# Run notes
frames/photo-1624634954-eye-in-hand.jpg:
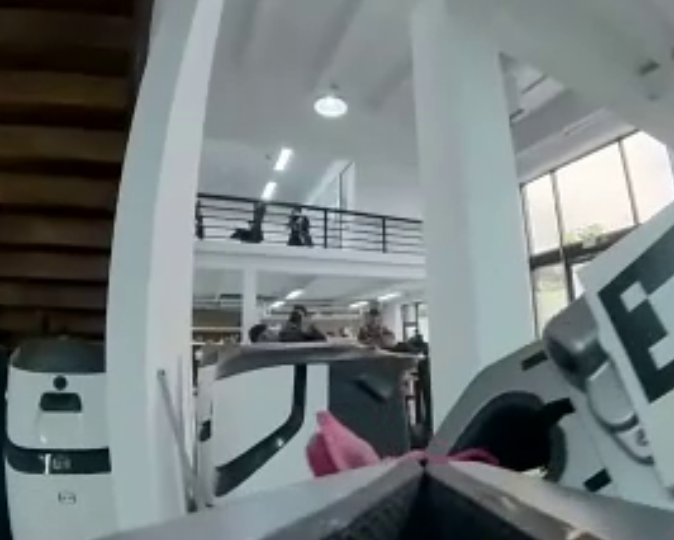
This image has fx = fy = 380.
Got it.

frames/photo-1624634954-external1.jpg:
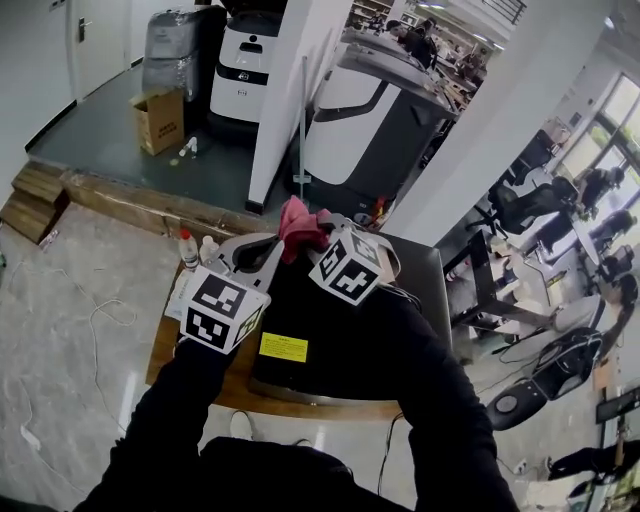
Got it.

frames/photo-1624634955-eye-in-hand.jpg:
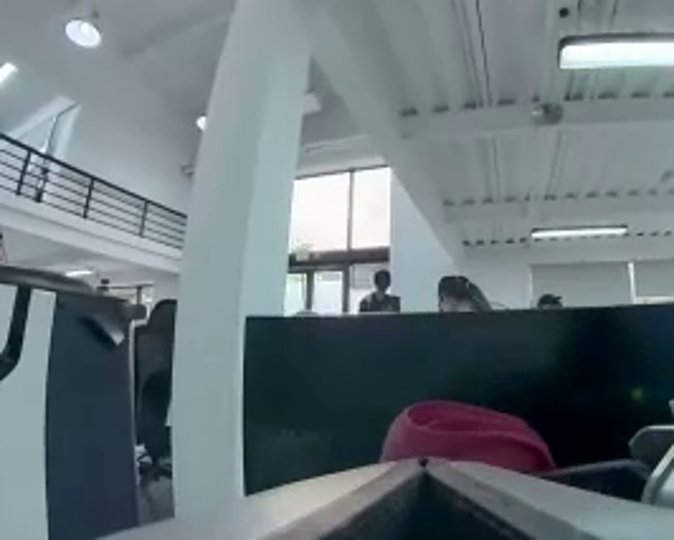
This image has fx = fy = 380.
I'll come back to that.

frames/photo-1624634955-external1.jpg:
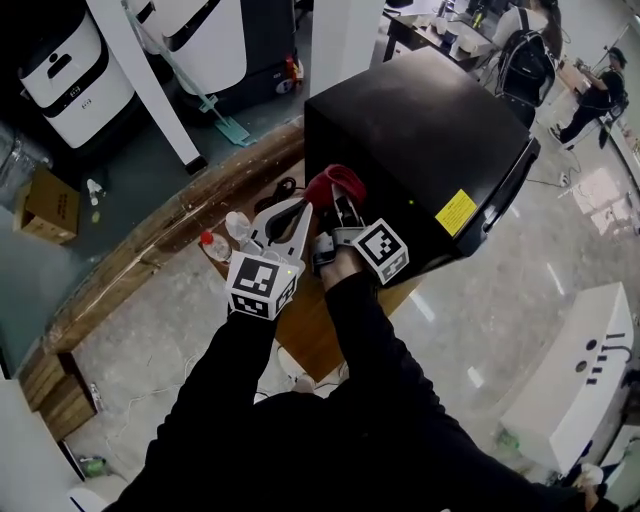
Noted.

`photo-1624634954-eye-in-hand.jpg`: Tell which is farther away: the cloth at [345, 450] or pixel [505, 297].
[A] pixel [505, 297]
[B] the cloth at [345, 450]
[A]
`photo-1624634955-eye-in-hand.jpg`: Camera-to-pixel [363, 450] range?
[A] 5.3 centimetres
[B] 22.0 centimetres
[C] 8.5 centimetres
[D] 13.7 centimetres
[B]
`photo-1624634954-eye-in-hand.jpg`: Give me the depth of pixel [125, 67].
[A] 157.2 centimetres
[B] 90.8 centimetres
[A]
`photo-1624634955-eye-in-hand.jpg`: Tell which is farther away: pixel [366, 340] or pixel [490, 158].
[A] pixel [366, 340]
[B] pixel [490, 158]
[B]
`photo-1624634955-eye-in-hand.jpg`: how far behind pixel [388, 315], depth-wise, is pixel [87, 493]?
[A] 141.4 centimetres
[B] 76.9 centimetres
[B]
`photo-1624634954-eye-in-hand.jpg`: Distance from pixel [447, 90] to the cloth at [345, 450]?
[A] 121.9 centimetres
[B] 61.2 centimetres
[A]
